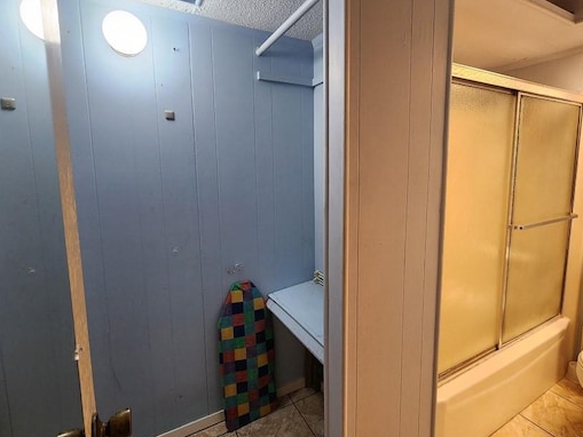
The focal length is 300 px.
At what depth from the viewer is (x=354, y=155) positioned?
0.83 metres

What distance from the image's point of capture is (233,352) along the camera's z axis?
181 centimetres

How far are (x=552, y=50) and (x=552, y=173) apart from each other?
2.51 ft

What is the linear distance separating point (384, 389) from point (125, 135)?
1505 millimetres

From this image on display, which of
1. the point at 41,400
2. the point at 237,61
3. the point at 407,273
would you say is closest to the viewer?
the point at 407,273

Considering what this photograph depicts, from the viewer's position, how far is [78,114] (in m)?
1.35

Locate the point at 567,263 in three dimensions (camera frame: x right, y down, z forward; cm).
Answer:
(181, 29, 188)

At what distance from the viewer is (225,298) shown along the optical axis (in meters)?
1.80

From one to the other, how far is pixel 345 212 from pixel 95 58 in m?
1.31

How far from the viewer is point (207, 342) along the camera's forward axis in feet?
5.86

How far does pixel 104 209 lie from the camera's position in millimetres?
1449

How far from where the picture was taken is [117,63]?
1373 millimetres

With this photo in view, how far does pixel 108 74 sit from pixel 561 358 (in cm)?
306

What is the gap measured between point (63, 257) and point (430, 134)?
1.07 meters

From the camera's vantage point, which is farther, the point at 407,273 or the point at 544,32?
the point at 544,32

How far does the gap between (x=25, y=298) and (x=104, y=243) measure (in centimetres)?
35

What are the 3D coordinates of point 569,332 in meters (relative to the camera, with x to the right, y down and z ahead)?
(1.84, 0.75, 1.92)

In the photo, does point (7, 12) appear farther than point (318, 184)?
No

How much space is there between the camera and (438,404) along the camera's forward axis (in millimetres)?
1337

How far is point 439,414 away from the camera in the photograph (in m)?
1.36

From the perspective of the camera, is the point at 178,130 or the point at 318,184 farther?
the point at 318,184

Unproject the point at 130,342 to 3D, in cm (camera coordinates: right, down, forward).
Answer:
(-80, 61, 159)

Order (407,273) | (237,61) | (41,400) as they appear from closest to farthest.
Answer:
(407,273) → (41,400) → (237,61)
